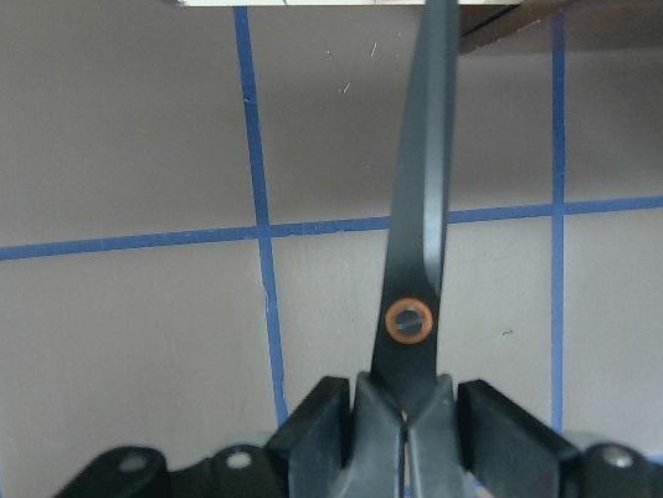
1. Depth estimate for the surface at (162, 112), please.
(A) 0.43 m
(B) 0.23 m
(A) 0.43 m
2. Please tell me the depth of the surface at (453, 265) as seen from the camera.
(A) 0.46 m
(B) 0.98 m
(A) 0.46 m
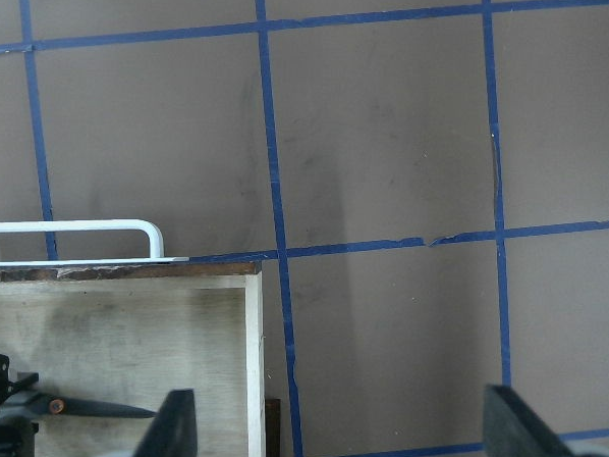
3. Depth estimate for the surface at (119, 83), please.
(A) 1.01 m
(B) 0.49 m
(B) 0.49 m
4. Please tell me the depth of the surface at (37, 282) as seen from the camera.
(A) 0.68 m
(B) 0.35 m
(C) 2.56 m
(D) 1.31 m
(B) 0.35 m
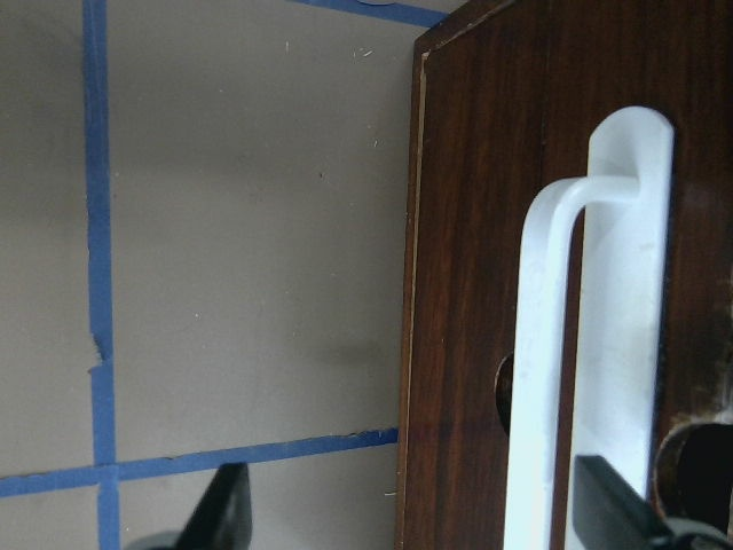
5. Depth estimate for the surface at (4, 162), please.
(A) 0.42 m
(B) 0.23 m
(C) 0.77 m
(B) 0.23 m
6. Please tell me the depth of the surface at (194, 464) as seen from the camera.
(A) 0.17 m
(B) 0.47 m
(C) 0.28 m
(C) 0.28 m
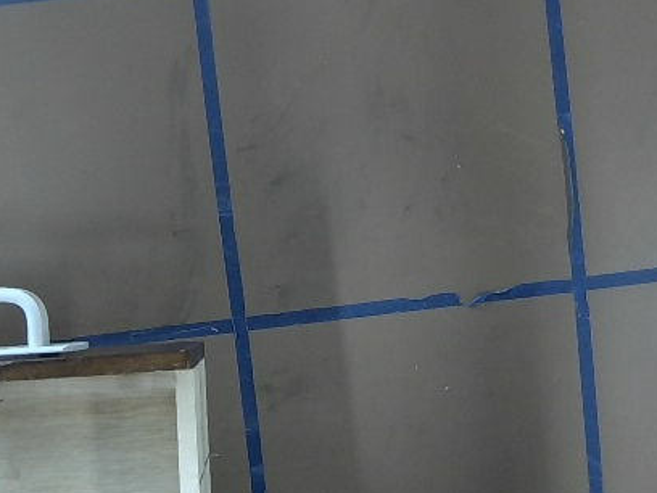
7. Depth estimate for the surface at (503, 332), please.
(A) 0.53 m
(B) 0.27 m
(A) 0.53 m
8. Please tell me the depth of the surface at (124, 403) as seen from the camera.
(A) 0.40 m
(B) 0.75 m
(A) 0.40 m
